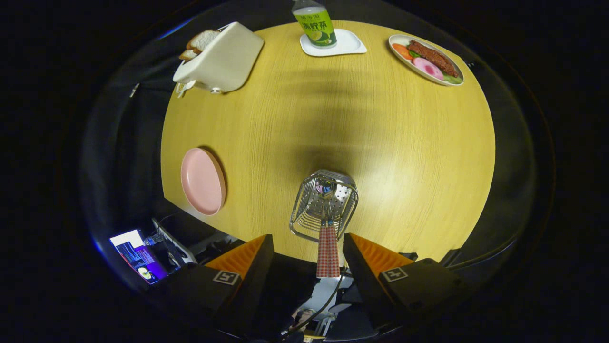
Distance of point (258, 226) from camera < 8 inches?
a) Yes
b) No
b

depth from camera for the pink plate seen at (202, 181)
a) 29.1 inches
b) 15.6 inches
b

how far is it the yellow worktop seen at (404, 152) to point (258, 226)
a) 67.0 inches
b) 14.8 inches
c) 31.5 inches
b

How much distance lies between point (328, 169) and the pink plate seen at (202, 181), point to point?
a) 14.7 inches
b) 25.3 inches
a

Can you tell how far the yellow worktop seen at (404, 152) is from the camera?
a) 4.6 inches
b) 2.2 inches
c) 9.4 inches
d) 1.1 inches
c

What distance separates point (185, 131) from the camera?
a) 33.6 inches
b) 15.7 inches
c) 71.8 inches
b

Verify: point (197, 136) has smaller depth from the camera than point (398, 126).
a) No
b) Yes
a

Which lies at the greater depth: point (183, 166) or point (328, 169)?
a) point (328, 169)
b) point (183, 166)
b

